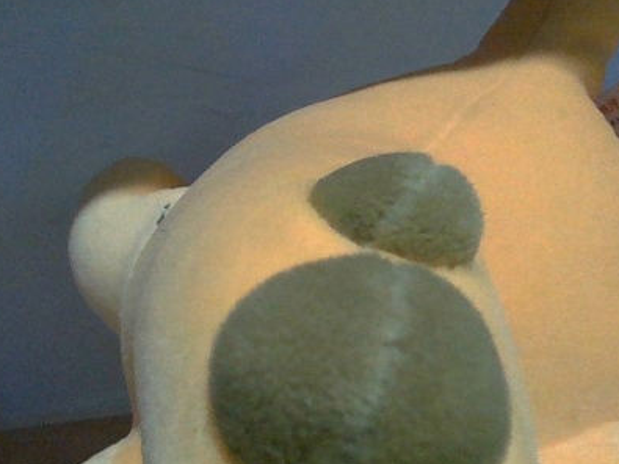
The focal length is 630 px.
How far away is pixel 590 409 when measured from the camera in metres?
0.111

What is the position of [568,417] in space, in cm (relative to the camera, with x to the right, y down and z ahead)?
(4.3, 3.1, 10.7)

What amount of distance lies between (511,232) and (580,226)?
1.6cm

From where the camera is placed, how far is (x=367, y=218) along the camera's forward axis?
0.059 meters

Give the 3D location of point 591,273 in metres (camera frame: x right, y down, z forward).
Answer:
(0.050, 0.008, 0.115)

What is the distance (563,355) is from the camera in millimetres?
108

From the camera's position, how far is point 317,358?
4.7cm

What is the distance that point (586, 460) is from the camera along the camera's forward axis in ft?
0.341

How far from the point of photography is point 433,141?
110 mm

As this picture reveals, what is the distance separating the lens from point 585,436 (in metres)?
0.108

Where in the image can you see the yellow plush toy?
[380, 367]

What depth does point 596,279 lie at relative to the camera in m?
0.115
